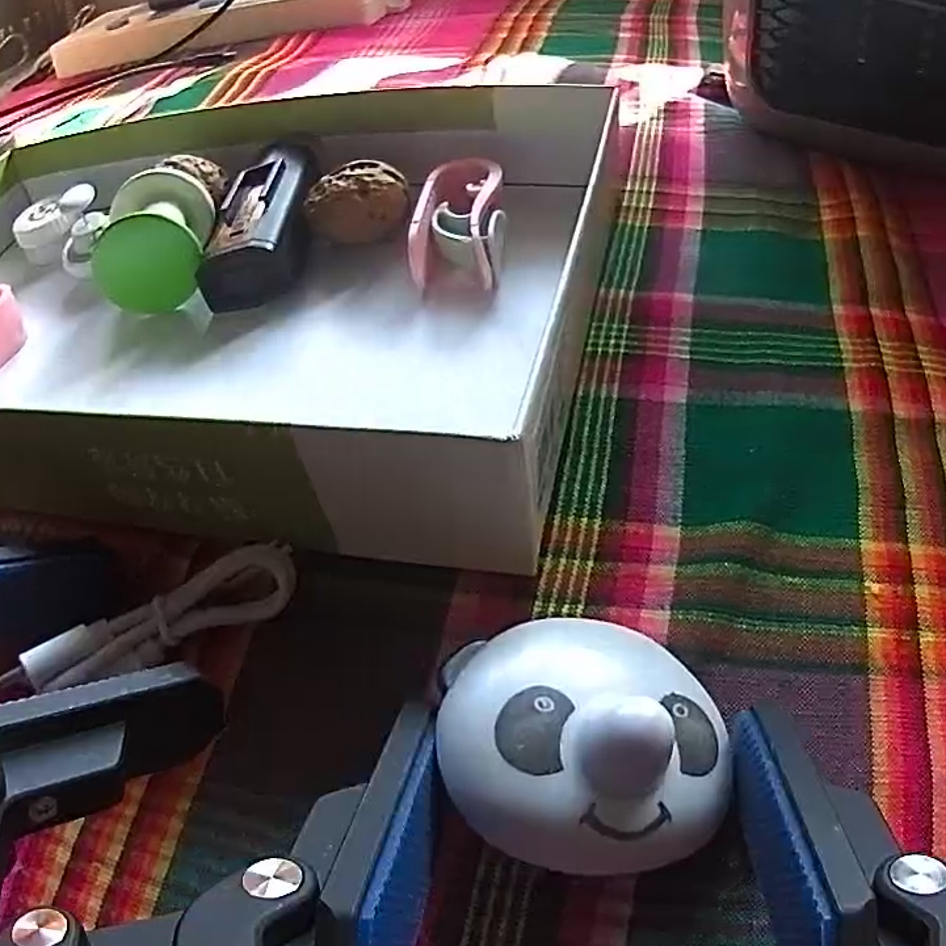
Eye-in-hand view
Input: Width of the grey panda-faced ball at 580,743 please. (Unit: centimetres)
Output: 4.2 centimetres
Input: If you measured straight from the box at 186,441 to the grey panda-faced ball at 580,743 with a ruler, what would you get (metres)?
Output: 0.084 metres
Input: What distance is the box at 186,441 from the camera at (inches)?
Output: 5.0 inches
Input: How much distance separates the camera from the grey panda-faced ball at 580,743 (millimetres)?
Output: 103 millimetres
